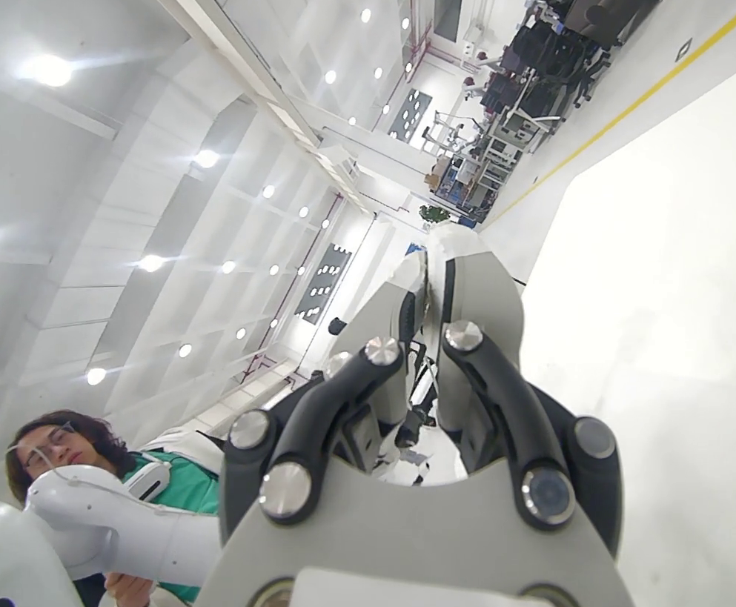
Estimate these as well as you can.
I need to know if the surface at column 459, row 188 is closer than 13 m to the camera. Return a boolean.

true

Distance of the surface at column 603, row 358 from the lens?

approximately 0.33 m

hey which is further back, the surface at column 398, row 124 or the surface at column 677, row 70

the surface at column 398, row 124

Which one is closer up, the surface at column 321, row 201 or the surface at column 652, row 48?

the surface at column 652, row 48

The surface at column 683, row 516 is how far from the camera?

approximately 0.19 m

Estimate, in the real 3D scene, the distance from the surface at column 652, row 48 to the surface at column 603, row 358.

approximately 3.38 m

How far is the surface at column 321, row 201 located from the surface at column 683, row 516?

approximately 6.62 m

